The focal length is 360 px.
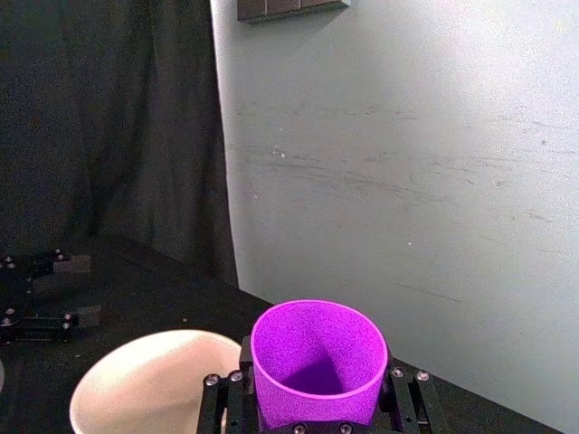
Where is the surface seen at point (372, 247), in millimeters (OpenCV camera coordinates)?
(177, 64, 760)

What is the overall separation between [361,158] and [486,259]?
299mm

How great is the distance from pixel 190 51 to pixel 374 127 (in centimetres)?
47.6

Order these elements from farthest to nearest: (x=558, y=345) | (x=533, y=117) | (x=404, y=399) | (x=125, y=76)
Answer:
(x=125, y=76), (x=558, y=345), (x=533, y=117), (x=404, y=399)

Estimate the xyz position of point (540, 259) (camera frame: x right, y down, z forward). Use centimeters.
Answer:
(41.0, 6.9, 57.6)

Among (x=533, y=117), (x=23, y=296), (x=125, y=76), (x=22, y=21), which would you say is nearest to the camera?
(x=23, y=296)

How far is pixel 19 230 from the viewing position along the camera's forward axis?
0.74 meters

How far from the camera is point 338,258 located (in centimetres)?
81.9

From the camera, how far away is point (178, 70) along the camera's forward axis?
0.85 meters

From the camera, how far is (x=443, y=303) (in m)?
0.69

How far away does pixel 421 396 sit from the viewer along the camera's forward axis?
0.13 metres

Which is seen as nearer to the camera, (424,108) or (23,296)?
(23,296)

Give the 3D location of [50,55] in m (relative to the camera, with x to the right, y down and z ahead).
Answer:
(-0.476, -0.323, 0.704)

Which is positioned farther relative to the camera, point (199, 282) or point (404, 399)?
point (199, 282)

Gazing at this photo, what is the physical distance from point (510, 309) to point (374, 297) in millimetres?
260

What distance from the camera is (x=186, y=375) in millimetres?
339

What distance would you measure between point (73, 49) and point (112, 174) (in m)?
0.27

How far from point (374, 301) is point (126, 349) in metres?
0.58

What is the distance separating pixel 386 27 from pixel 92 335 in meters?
0.70

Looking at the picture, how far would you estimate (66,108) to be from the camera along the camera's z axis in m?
0.74

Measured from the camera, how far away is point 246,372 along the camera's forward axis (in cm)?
14.1

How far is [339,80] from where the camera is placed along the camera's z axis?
0.73m

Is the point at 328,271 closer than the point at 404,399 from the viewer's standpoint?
No
